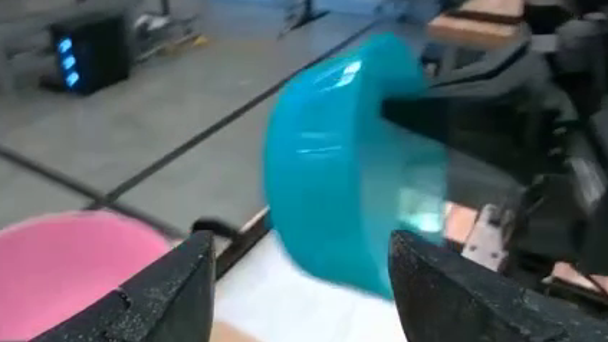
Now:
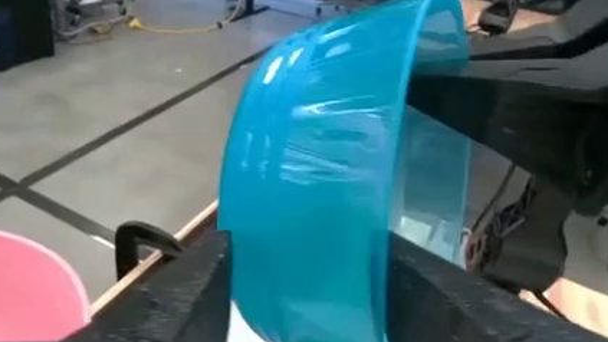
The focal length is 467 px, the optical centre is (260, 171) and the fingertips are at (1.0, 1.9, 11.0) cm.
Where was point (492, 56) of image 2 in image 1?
[445, 84]
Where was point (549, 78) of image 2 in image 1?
[474, 92]
